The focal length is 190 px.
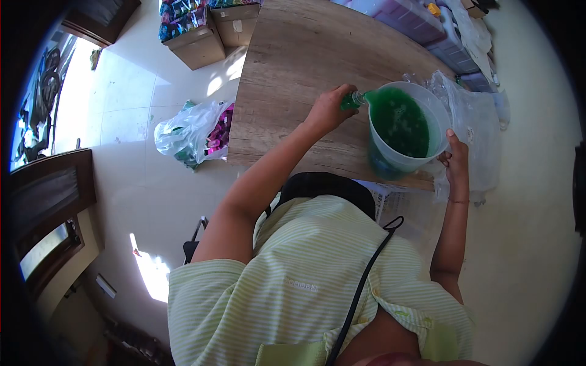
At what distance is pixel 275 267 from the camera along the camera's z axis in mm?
174

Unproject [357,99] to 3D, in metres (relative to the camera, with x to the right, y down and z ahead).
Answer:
(0.119, -0.184, 0.346)

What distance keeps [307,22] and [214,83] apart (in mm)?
864

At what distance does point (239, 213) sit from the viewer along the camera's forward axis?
0.265 m

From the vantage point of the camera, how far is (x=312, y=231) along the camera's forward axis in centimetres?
21.3

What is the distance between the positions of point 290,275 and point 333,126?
285 mm

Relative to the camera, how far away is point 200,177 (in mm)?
1148

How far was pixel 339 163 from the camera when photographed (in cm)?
53.0

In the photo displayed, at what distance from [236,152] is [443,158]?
497 mm

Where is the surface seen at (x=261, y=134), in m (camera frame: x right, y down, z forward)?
(-0.099, -0.140, 0.473)

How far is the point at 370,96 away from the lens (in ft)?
1.054

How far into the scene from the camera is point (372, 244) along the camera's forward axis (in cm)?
22.2

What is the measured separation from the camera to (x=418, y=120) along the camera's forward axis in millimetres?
349

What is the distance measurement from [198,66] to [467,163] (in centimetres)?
138.5

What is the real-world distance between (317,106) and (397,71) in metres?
0.413

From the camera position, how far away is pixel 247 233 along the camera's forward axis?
0.276 metres

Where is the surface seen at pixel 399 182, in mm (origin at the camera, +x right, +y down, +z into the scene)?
(340, -19, 578)

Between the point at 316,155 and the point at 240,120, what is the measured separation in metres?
0.226
